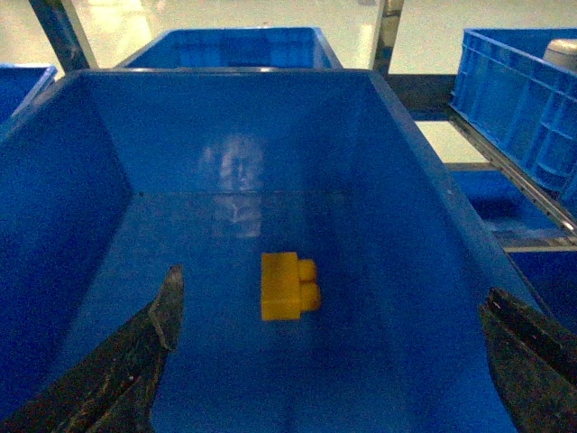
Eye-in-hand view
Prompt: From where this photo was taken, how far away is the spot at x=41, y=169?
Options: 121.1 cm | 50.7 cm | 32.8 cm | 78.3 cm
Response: 32.8 cm

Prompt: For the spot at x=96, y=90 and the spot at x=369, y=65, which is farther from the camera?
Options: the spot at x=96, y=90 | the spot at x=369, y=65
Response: the spot at x=369, y=65

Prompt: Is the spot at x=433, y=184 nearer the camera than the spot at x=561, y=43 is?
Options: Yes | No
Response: Yes

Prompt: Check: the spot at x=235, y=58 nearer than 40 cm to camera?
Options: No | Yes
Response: No

